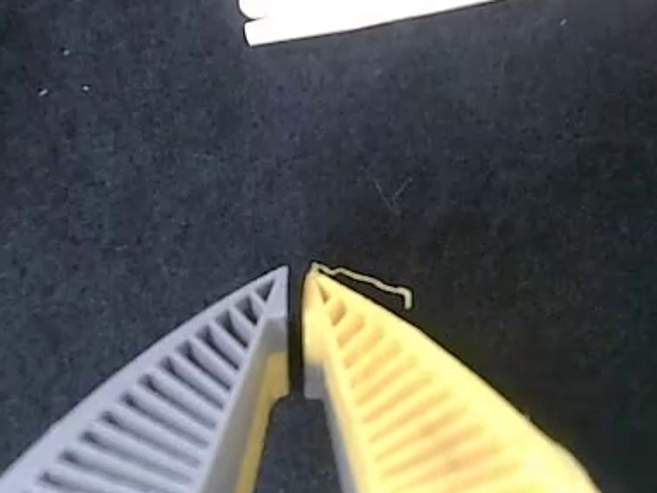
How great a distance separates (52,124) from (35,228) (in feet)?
0.062

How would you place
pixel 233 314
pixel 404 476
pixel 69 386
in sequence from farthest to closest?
pixel 69 386, pixel 233 314, pixel 404 476

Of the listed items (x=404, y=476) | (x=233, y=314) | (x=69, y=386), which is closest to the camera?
(x=404, y=476)

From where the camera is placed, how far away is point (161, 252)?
13.8 cm

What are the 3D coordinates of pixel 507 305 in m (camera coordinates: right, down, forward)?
(0.029, 0.010, 0.130)

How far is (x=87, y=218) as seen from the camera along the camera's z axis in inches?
5.50

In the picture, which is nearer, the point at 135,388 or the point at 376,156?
the point at 135,388

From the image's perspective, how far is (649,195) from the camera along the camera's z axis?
12.6 centimetres

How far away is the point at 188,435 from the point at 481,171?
0.064m

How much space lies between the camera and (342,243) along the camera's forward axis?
13.4 centimetres

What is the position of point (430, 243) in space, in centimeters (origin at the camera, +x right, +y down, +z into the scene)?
(1.7, 0.0, 13.1)

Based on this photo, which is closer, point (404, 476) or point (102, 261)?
point (404, 476)

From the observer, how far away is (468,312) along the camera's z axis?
131 millimetres

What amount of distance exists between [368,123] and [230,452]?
60mm

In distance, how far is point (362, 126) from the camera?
13.2 cm

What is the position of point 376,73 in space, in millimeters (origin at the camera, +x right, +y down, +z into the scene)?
(8, -30, 132)

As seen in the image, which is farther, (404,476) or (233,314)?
(233,314)

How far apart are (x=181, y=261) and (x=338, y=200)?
0.097 feet

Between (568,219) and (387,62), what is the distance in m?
0.040

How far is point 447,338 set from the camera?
132 millimetres

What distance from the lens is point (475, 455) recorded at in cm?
9.3

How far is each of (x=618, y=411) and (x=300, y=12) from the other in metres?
0.083

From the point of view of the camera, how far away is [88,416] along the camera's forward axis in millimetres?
99
